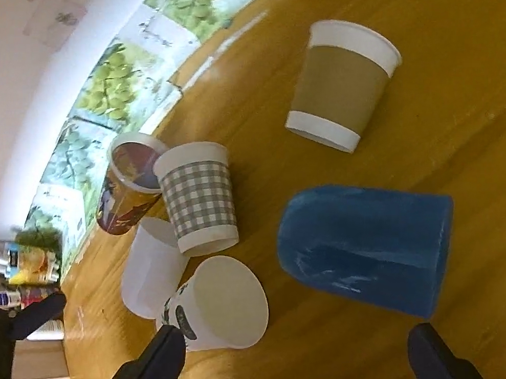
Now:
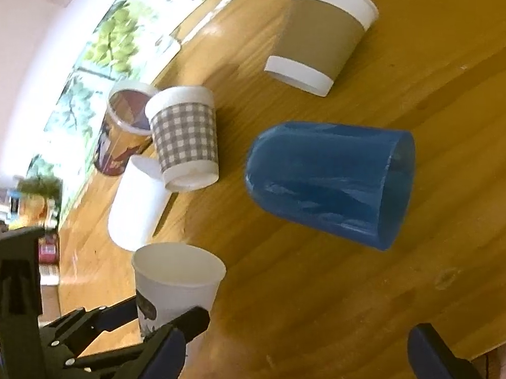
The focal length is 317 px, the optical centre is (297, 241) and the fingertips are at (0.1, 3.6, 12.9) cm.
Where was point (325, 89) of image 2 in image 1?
[352, 145]
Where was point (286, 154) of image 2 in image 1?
[322, 222]
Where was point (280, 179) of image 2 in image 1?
[316, 248]
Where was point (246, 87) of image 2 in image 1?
[261, 142]
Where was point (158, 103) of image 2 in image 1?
[168, 161]
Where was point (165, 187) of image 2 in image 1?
[182, 254]
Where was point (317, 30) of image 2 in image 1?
[342, 81]
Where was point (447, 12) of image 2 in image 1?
[466, 54]
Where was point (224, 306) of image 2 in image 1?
[252, 372]
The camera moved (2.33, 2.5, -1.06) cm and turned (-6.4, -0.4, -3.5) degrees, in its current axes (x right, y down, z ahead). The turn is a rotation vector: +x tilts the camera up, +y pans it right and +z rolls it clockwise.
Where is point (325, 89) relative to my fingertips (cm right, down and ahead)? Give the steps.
In image 1: (352, 145)
Lens distortion: noticeable, but triangulation still works here
Without the rotation = (352, 145) rotated by (6.4, 0.4, 3.5) degrees = (364, 109)
Parallax in x = 364 − 325 = 39 px
Pixels from centre = 364 − 297 = 67 px
Depth = (focal length × move right − pixels from centre × move ahead) / parallax = (317 × 2.33 − 67 × (-1.06)) / 39 = (738.61 − (-71.02)) / 39 = 809.63 / 39 = 20.8 cm
Right of the camera ≈ 2.0 cm
Down from the camera ≈ -11.0 cm
From the fingertips = (right, down, depth) − fingertips = (2.0, -11.0, 20.8) − (0.1, 3.6, 12.9) = (1.9, -14.6, 7.9) cm
Between the fingers? no
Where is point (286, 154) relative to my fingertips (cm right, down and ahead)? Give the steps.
In image 1: (322, 222)
Lens distortion: small
Without the rotation = (322, 222) rotated by (6.4, 0.4, 3.5) degrees = (327, 188)
Parallax in x = 327 − 286 = 41 px
Pixels from centre = 327 − 297 = 30 px
Depth = (focal length × move right − pixels from centre × move ahead) / parallax = (317 × 2.33 − 30 × (-1.06)) / 41 = (738.61 − (-31.8)) / 41 = 770.41 / 41 = 18.8 cm
Right of the camera = (x − centre x) × depth / focal length = (286 − 297) × 18.8 / 317 = -0.7 cm
Down from the camera = (y − centre y) × depth / focal length = (154 − 241) × 18.8 / 317 = -5.2 cm
From the fingertips = (right, down, depth) − fingertips = (-0.7, -5.2, 18.8) − (0.1, 3.6, 12.9) = (-0.8, -8.8, 5.9) cm
Between the fingers? no
